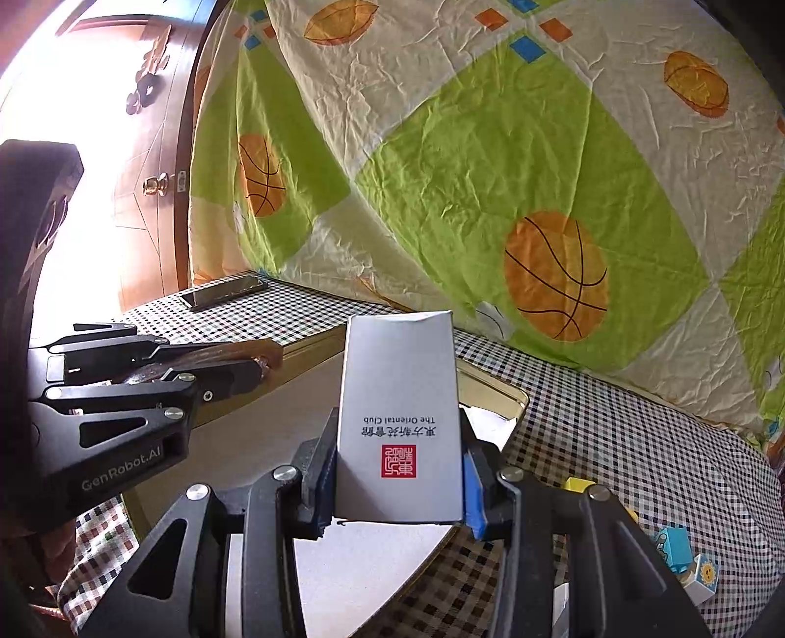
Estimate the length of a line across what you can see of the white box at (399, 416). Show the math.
Actual size: about 3.9 cm
Endpoints: (339, 418), (458, 416)
Apparent size = sqrt((458 - 339)^2 + (418 - 416)^2) = 119 px
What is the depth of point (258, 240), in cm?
50.6
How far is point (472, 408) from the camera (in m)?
0.285
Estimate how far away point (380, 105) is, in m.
0.330
